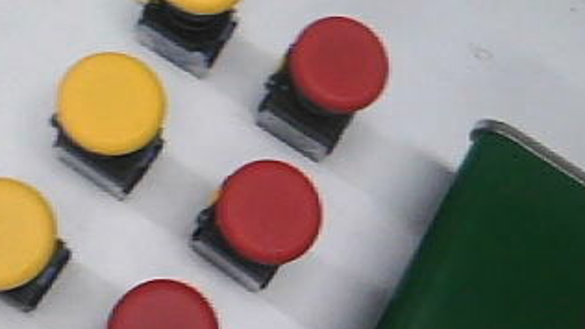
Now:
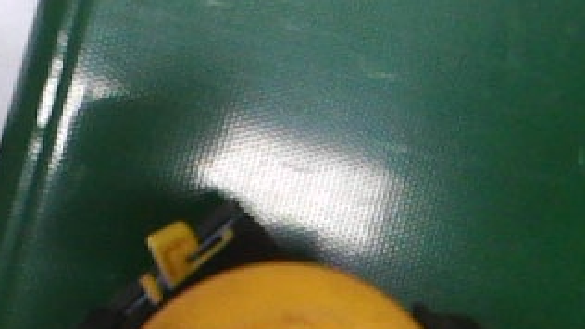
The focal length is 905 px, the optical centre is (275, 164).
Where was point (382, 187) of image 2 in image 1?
out of view
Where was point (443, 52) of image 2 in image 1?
out of view
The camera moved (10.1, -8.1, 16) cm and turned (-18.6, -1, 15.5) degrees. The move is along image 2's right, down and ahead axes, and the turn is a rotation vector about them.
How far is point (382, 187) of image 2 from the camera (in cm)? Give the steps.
Same point in image 1: out of view, so can't triangulate
Depth by eye ≈ 17.3 cm
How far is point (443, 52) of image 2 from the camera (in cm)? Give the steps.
Same point in image 1: out of view, so can't triangulate
Depth by eye ≈ 17.3 cm
